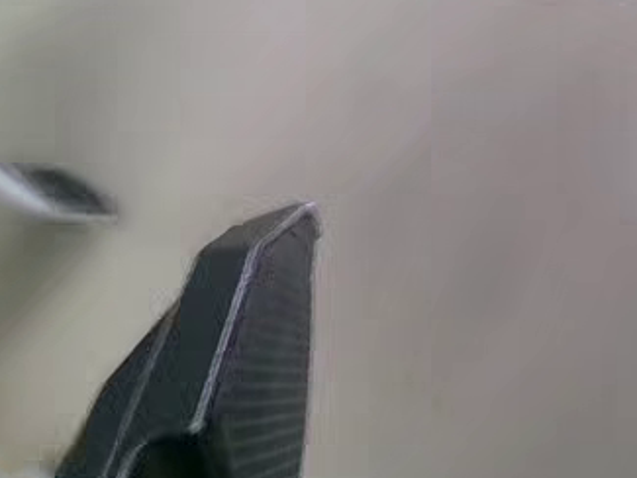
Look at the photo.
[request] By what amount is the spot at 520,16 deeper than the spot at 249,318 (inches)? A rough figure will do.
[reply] 4
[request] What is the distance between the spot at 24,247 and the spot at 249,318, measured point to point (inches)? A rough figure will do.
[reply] 5
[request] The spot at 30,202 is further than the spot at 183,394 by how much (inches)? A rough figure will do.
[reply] 5
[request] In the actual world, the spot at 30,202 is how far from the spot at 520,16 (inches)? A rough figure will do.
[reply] 5
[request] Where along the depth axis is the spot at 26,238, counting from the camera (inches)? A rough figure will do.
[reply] 7
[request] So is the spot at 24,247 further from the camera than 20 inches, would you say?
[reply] No.
